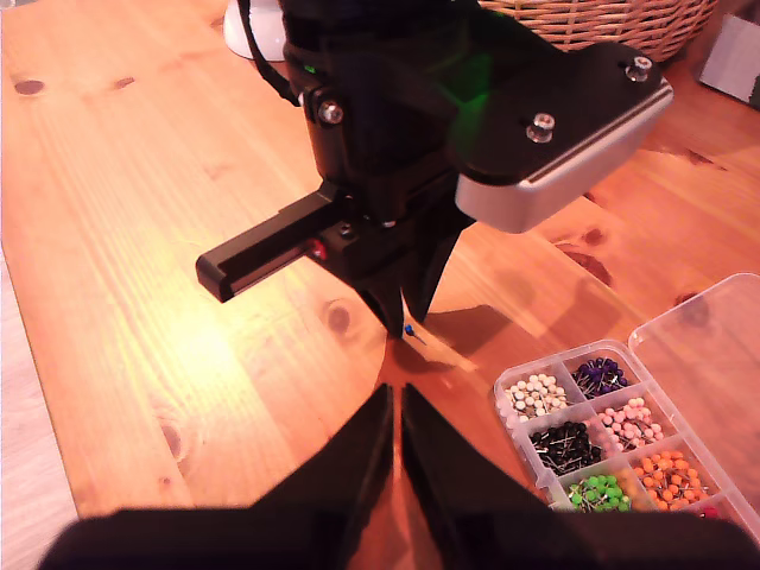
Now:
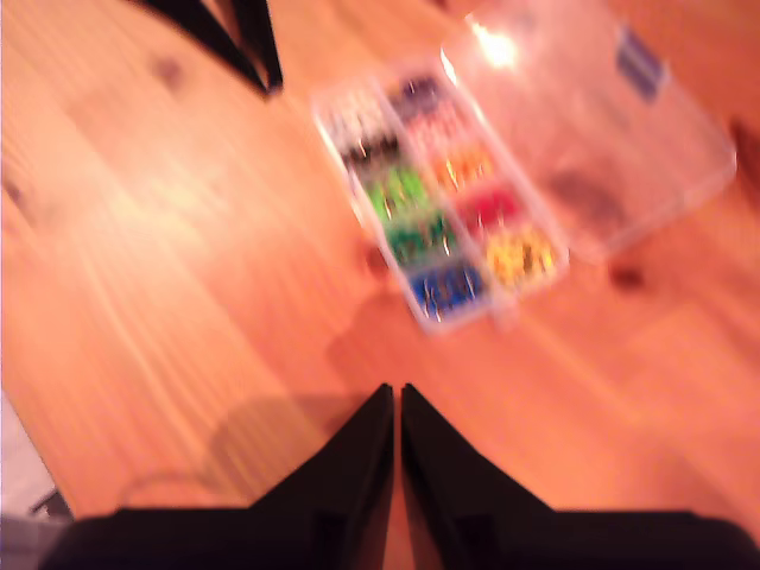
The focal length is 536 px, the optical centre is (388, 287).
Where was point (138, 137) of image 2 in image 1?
[304, 389]
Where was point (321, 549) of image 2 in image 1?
on the gripper
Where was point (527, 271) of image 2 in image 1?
out of view
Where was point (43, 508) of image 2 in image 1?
out of view
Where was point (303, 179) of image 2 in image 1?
hidden
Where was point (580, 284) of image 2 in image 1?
out of view
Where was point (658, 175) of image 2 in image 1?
out of view
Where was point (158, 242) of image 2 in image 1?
hidden
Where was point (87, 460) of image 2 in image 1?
out of view
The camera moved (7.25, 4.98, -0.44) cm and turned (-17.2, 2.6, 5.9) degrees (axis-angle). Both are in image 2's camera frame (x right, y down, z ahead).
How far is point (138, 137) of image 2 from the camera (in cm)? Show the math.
Same point in image 1: (304, 389)
Lens distortion: small
With the camera's turn undone = (304, 389) rotated by (17.2, -2.6, -5.9) degrees = (283, 236)
Parallax in x = 283 − 138 = 145 px
Pixels from centre = 283 − 388 = -105 px
Depth = (focal length × move right − pixels from centre × move ahead) / parallax = (536 × 7.25 − (-105) × (-0.44)) / 145 = (3886 − 46.2) / 145 = 3839.8 / 145 = 26.5 cm
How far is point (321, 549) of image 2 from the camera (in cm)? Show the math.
Same point in image 1: it moves with the camera, so can't triangulate
Depth by eye ≈ 5.8 cm
